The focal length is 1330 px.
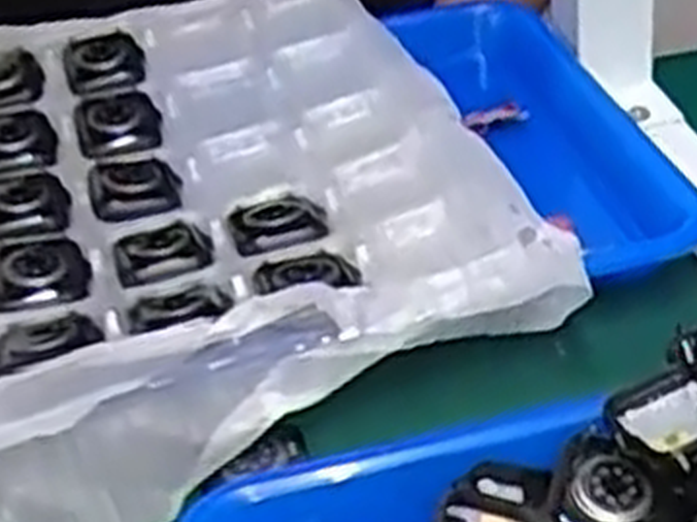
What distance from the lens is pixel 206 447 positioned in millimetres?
463

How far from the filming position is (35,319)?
51.1 centimetres

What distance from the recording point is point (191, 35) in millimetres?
684

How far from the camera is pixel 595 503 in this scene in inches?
15.55

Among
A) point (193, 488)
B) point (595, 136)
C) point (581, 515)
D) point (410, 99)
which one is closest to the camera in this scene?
point (581, 515)

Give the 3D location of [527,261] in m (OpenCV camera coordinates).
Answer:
(0.064, 0.000, 0.476)

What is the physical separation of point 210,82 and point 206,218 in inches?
4.52

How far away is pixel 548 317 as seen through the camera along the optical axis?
1.556ft

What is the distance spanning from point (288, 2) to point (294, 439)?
0.923 ft

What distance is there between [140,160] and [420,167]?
0.133 meters

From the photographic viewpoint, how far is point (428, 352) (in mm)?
488

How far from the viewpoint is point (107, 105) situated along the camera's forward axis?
2.127 ft

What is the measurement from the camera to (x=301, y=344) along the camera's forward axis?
1.551 feet

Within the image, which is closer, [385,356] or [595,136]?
[385,356]

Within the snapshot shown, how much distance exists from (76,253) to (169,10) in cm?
17.6

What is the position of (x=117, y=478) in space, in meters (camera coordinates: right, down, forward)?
(-0.079, 0.074, 0.459)

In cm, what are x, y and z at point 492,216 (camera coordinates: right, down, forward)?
(5.4, -1.7, 49.5)

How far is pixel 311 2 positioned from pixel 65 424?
0.979ft

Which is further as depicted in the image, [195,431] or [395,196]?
[395,196]

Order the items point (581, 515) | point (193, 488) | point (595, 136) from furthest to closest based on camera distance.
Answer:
point (595, 136) > point (193, 488) > point (581, 515)

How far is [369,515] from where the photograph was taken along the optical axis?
1.420 ft

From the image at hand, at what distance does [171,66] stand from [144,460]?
0.271 meters

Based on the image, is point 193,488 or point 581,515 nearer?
point 581,515
